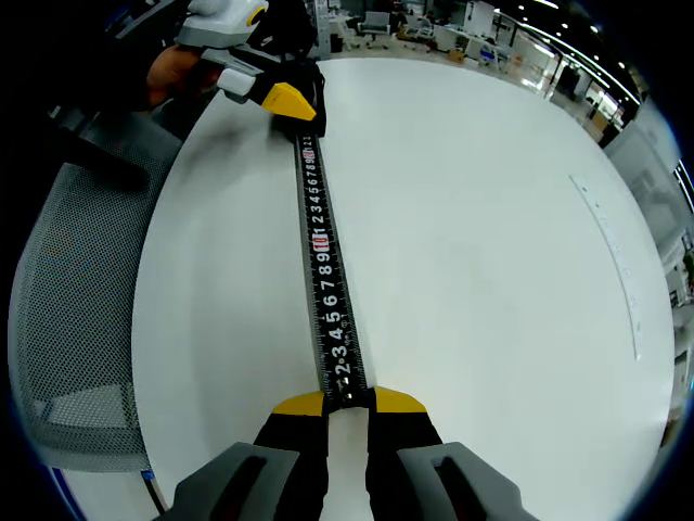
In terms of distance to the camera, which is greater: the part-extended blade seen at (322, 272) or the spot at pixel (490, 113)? the spot at pixel (490, 113)
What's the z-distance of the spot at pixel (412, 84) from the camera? 26.6 cm
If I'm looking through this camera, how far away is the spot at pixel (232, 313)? 14.3 cm
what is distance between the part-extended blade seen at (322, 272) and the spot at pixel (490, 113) 37.2 cm
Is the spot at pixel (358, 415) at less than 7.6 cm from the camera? no
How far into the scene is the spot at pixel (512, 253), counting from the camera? 15.8 cm
